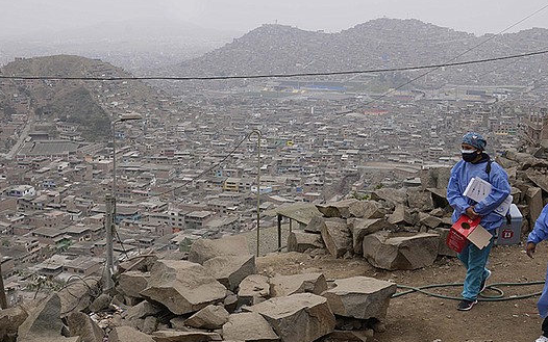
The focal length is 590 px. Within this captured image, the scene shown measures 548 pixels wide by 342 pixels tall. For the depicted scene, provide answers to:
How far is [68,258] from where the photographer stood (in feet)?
40.8

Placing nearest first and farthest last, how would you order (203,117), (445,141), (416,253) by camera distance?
(416,253)
(445,141)
(203,117)

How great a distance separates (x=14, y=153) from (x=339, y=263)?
664 inches

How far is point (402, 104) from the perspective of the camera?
3200cm

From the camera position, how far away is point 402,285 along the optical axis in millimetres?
7441

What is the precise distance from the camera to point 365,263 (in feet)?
27.2

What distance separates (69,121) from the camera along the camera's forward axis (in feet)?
79.0

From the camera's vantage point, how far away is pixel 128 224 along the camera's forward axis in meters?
13.8

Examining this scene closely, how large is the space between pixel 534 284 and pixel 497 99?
2590 centimetres

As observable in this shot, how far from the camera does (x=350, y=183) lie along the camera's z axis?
1690 cm

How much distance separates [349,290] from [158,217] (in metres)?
9.30

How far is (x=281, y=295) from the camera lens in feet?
20.6

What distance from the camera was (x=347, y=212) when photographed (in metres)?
9.29

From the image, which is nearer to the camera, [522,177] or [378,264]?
[378,264]

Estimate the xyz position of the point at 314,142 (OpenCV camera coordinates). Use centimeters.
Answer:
(165, -114, 2409)

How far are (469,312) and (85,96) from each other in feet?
70.2

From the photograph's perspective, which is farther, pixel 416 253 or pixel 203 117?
pixel 203 117

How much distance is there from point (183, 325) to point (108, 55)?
4453 cm

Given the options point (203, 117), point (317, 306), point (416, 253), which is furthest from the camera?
point (203, 117)

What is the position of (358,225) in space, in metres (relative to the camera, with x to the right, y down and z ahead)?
(1.22, 0.78, 8.40)

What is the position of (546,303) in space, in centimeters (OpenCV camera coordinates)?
(256, 124, 536)

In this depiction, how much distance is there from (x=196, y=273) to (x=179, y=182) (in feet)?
38.6

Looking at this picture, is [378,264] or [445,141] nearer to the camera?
[378,264]
